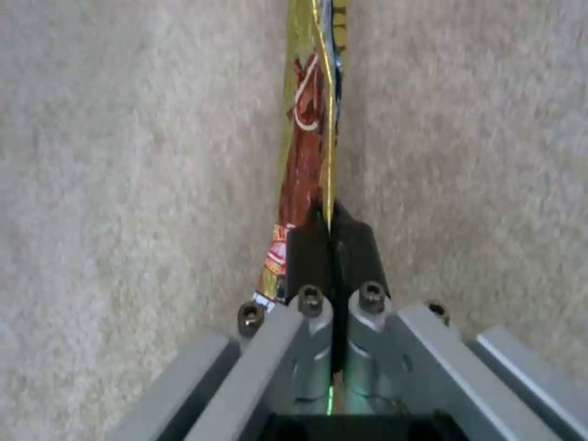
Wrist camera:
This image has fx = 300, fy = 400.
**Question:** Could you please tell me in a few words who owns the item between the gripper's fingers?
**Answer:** The photo can't show that.

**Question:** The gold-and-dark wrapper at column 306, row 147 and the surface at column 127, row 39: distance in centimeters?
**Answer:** 15.9

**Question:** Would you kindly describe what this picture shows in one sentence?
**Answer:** A gripper with grey metal arms and black fingertips is closed on a shiny, colourful wrapper above a speckled beige-grey surface.

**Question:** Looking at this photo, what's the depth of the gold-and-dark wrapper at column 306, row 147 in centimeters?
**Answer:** 13.9

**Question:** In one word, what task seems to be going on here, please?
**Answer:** Grasping

